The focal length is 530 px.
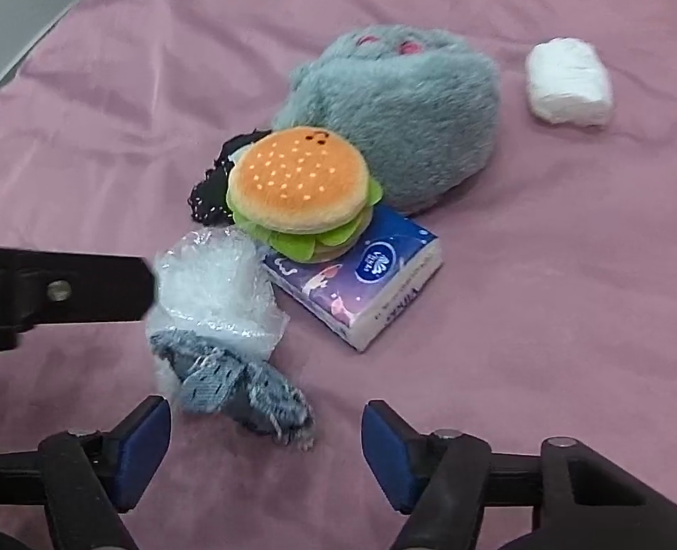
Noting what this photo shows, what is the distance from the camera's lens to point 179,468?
7.89 inches

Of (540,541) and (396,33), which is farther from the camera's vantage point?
(396,33)

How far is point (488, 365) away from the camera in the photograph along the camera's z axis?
19.4 centimetres

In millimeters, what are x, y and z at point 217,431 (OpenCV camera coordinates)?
(-48, 64, 206)

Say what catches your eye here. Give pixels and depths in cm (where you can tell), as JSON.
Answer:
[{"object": "denim scrap", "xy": [244, 386]}, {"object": "white roll", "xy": [568, 84], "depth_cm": 23.3}, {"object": "tissue pack", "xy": [355, 282], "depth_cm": 20.0}]

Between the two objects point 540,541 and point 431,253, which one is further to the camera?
point 431,253

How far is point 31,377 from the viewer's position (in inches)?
9.47

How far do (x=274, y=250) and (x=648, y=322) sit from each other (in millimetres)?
158

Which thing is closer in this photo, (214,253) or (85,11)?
(214,253)

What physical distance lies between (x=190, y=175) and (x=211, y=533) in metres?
0.19

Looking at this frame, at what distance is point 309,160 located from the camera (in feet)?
0.65

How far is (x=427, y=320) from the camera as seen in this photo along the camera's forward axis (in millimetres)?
210

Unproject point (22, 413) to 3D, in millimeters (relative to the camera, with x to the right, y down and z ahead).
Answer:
(-161, 72, 232)

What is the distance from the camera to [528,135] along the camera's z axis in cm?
24.9

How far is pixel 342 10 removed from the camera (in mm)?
329

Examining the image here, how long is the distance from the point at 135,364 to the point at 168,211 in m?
0.09

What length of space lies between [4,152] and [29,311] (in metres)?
0.32

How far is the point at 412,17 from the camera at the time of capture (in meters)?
0.31
